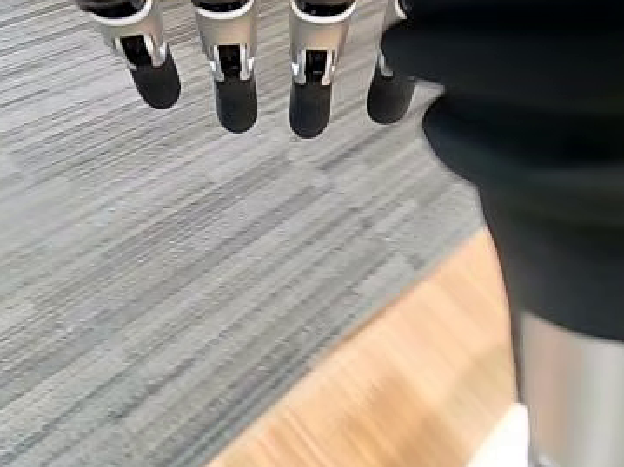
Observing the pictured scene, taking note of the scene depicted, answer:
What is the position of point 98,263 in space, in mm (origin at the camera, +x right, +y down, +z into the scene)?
(-270, 37, 676)

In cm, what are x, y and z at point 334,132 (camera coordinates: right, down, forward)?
(3.6, -16.6, 88.5)

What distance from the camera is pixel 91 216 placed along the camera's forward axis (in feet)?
2.291

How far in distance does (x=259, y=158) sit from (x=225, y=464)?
0.640 meters

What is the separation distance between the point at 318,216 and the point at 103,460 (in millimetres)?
418

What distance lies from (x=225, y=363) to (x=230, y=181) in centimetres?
26.2

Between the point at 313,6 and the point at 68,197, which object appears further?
the point at 68,197

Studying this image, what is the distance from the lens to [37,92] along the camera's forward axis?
751 mm

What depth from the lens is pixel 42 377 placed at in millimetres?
601

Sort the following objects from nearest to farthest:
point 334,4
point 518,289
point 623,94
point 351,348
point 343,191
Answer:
point 623,94 → point 518,289 → point 334,4 → point 351,348 → point 343,191

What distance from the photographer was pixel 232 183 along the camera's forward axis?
0.786 meters

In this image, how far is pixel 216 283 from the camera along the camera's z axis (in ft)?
2.338

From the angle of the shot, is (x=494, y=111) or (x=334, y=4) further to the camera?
(x=334, y=4)

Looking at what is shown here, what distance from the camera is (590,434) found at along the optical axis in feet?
0.248

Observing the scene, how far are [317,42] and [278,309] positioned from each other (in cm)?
58.6

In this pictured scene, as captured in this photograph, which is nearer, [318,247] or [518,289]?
[518,289]

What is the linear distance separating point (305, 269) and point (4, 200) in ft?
1.313

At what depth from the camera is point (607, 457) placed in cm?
7.6

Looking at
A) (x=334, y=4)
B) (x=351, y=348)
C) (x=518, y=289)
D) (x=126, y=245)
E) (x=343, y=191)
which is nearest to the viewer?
(x=518, y=289)

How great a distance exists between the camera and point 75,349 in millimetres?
624

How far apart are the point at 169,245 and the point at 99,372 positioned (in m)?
0.178

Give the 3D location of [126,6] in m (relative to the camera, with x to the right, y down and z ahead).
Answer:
(-0.045, -0.055, 0.127)

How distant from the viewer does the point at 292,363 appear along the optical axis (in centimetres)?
70.1
